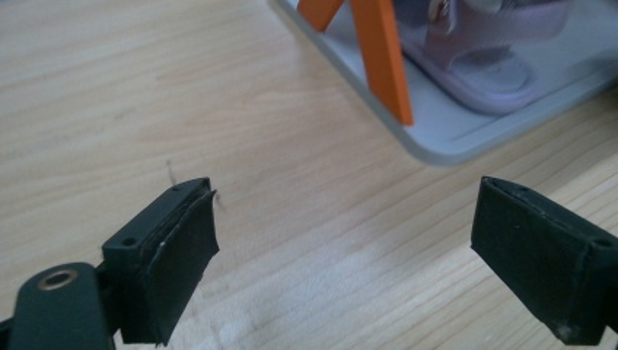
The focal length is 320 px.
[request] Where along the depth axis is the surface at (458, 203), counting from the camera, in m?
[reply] 0.17 m.
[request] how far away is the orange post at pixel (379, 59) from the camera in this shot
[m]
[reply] 0.18 m.
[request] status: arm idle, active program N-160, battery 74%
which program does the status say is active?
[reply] program N-160
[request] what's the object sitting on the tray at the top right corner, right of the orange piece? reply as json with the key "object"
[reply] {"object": "sandal"}
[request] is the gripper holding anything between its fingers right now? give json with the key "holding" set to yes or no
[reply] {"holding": "no"}
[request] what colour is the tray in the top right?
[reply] The tray is grey.
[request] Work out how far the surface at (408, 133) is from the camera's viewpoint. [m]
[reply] 0.18 m.
